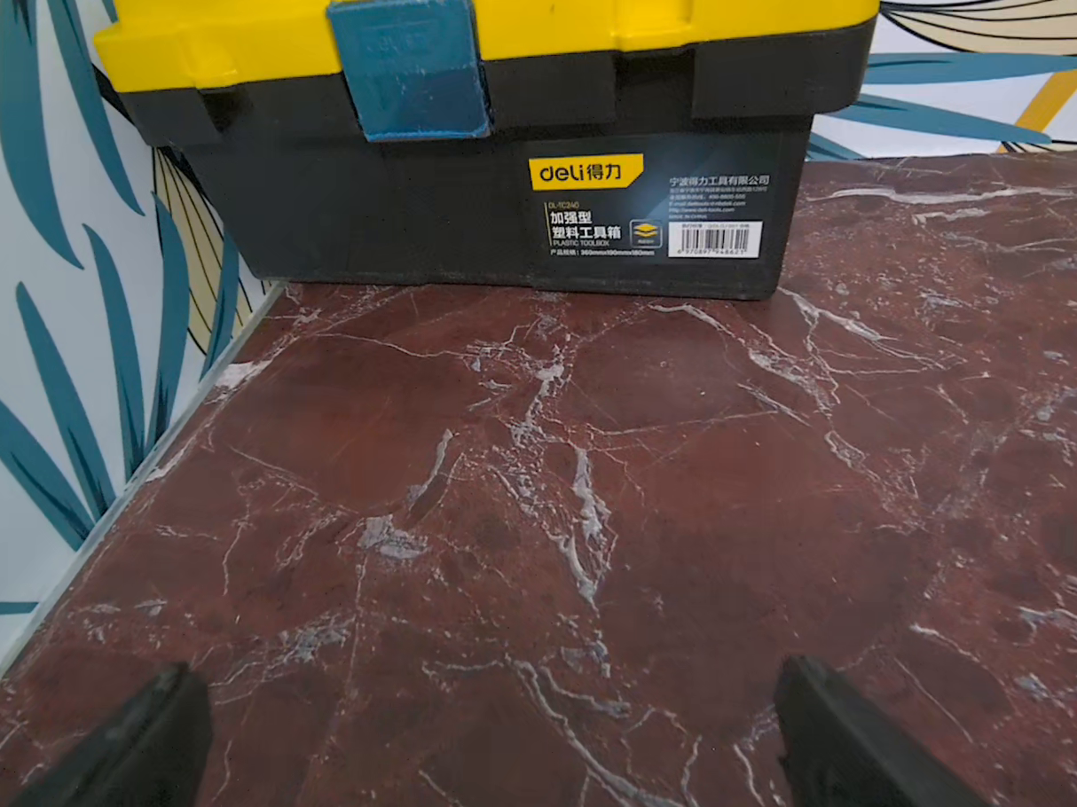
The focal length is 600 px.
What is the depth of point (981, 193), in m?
0.342
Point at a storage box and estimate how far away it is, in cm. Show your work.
Location: (494, 70)
Edges: (102, 57), (866, 57)
Size in the image = 866 - 102 = 764 px
Real size ~ 34.2 cm
Distance = focal length * real size / size in the image = 600 * 34.2 / 764 = 26.9 cm
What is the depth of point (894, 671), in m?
0.186
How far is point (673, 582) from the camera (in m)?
0.218
